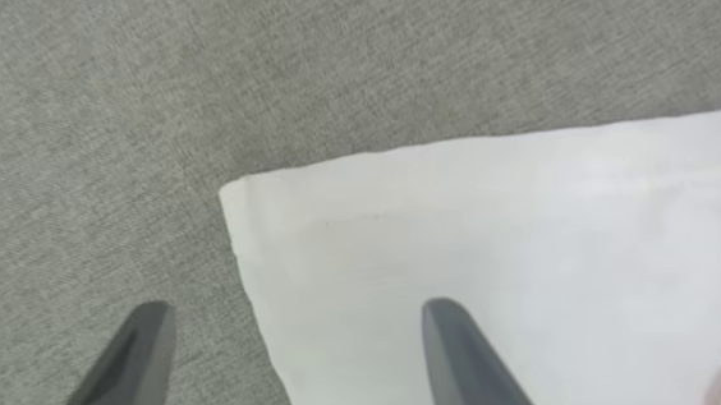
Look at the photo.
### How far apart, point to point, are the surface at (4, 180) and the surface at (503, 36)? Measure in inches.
5.6 inches or so.

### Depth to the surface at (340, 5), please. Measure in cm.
Estimated at 17.6 centimetres.

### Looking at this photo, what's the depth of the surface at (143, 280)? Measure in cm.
Somewhere near 16.4 centimetres.

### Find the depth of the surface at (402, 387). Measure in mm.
Roughly 158 millimetres from the viewpoint.

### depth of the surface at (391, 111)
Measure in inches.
6.7 inches.

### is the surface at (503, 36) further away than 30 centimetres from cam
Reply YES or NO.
NO

